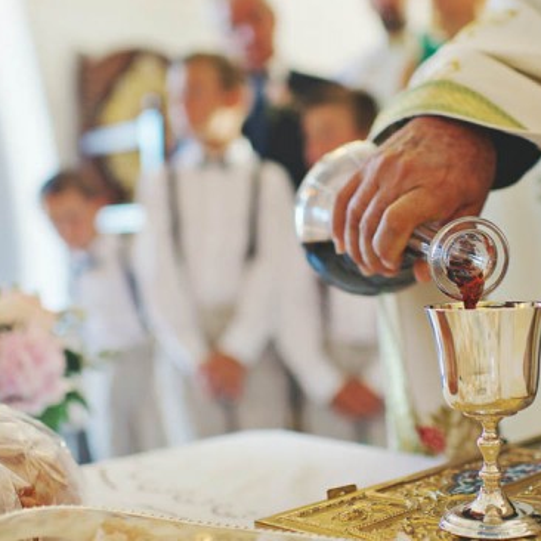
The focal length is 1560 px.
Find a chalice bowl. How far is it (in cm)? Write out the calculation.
Pixel: (491, 396)
Opposite edges: (488, 302), (491, 538)
Span in the image = sqrt((491 - 488)^2 + (538 - 302)^2) = 236 px
Physical span: about 17.8 cm
Depth = focal length * physical span / span in the image = 1560 * 17.8 / 236 = 117.7 cm
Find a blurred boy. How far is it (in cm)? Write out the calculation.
Pixel: (226, 266)
Opposite edges: (197, 53), (247, 426)
Span in the image = sqrt((247 - 197)^2 + (426 - 53)^2) = 376 px
Physical span: about 81.1 cm
Depth = focal length * physical span / span in the image = 1560 * 81.1 / 376 = 336.5 cm
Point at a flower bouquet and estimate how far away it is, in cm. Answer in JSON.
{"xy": [33, 355], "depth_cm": 175.0}
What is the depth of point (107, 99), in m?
4.79
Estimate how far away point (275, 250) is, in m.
3.35
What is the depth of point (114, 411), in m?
3.65
